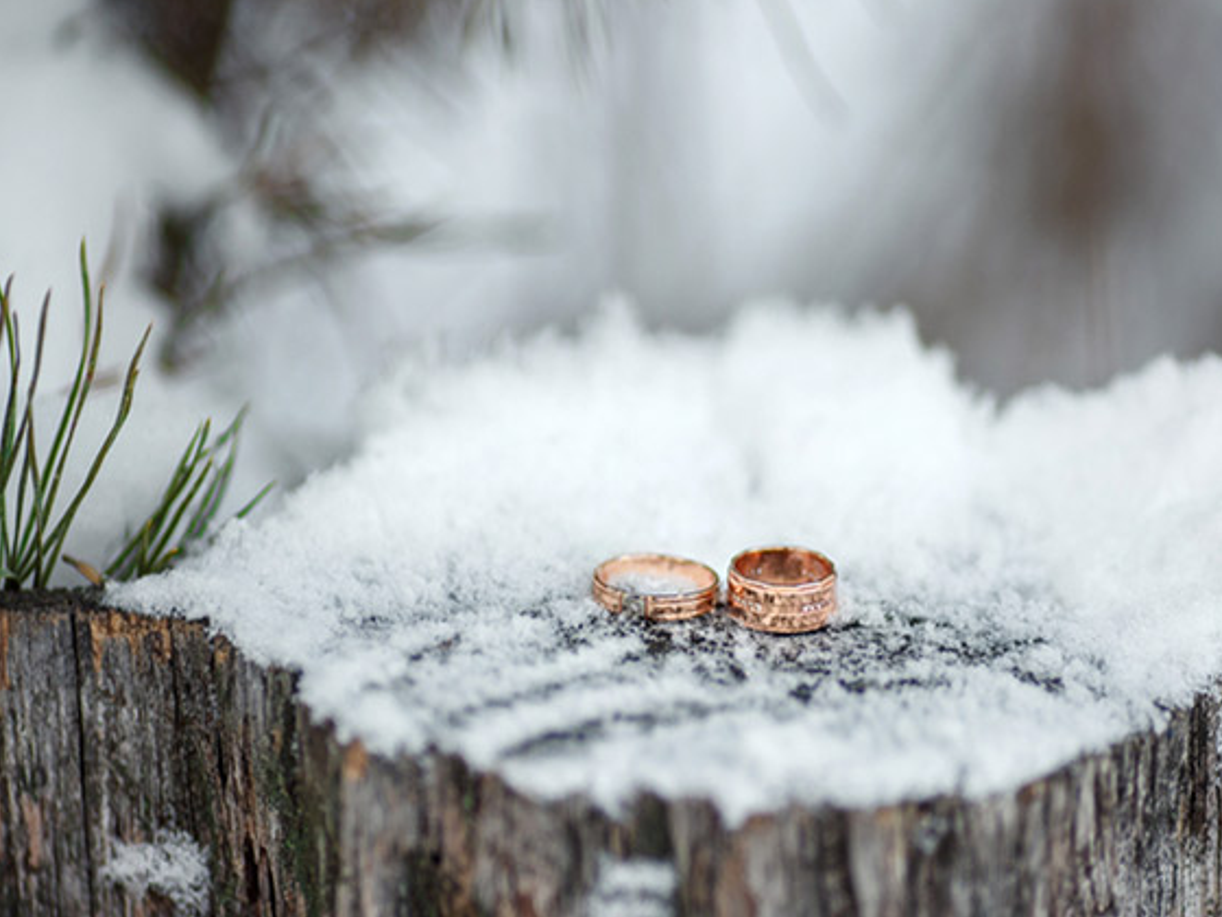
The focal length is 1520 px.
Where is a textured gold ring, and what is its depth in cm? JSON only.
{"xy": [655, 586], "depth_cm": 25.8}
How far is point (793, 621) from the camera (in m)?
0.243
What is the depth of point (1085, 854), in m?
0.219
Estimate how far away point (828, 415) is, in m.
0.307
